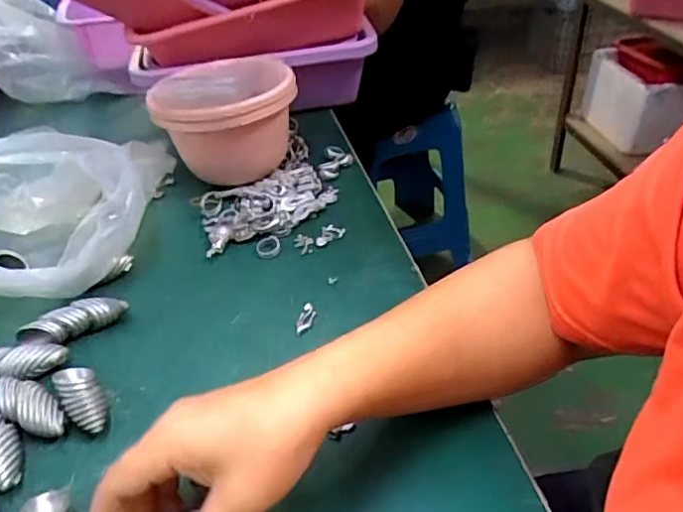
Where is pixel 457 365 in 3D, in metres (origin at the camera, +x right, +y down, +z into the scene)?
(0.067, 0.063, 0.319)

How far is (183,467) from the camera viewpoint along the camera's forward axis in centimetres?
27.1

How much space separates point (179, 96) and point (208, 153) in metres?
0.06

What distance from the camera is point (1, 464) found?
13.86 inches

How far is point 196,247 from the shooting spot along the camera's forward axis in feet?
1.79

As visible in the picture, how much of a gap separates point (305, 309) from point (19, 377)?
216mm

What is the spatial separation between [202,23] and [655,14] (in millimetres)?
996

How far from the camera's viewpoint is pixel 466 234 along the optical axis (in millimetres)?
1412

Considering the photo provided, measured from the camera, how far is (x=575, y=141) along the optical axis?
5.228 feet

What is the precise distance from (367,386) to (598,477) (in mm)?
291

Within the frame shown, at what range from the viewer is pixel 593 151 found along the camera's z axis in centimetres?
164.7

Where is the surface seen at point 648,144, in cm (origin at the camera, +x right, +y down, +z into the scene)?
(73.5, -26.7, 132.0)

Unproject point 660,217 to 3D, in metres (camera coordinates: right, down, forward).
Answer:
(0.142, -0.017, 0.245)

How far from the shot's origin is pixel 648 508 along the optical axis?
0.22 meters

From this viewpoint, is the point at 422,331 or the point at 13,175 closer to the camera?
the point at 422,331

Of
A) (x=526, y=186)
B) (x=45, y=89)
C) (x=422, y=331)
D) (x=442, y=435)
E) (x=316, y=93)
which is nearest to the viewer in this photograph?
(x=422, y=331)

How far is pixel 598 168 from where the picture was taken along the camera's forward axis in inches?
66.48

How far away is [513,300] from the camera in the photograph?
0.33 m

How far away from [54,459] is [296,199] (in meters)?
0.31

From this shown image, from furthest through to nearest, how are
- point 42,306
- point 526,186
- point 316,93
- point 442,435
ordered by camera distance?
point 526,186 > point 316,93 > point 42,306 > point 442,435

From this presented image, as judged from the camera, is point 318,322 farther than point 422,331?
Yes

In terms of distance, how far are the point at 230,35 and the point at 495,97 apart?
56.53 inches

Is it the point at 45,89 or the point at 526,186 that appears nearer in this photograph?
the point at 45,89
